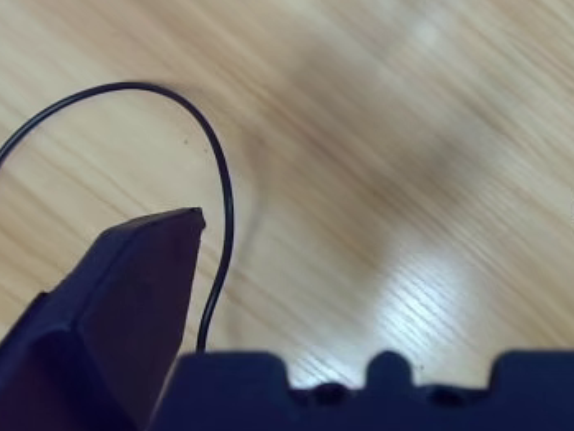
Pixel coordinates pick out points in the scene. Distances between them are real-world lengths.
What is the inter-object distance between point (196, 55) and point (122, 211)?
0.084 meters

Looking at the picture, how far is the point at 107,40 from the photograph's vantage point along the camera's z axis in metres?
0.261

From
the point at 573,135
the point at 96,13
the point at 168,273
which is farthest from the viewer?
the point at 96,13

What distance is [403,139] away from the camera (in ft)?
0.781

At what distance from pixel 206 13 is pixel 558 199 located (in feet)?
0.643

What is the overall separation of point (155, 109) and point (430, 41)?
0.453 feet

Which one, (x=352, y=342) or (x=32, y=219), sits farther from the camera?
(x=32, y=219)

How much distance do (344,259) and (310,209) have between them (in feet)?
0.098

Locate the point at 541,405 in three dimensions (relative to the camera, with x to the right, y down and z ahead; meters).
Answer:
(0.027, 0.020, 0.047)

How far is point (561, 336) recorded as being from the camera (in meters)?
0.225

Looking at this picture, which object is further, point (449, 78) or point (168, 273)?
point (449, 78)

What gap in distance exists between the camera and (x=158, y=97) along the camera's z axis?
0.843 ft

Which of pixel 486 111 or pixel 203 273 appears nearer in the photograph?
pixel 486 111

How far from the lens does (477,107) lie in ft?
0.762

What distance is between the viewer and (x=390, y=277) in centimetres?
23.9

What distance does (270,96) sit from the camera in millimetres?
248

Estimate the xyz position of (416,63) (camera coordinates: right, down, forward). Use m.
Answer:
(0.064, -0.075, 0.237)

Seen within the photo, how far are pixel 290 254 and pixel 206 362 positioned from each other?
187 mm

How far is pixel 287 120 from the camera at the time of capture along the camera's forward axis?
0.247 m

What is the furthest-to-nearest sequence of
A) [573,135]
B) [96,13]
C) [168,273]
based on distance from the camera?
1. [96,13]
2. [573,135]
3. [168,273]

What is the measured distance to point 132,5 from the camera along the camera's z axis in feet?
0.849

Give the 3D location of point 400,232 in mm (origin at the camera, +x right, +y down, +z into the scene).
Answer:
(56, 8, 238)

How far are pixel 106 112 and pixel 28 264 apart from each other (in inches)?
3.26
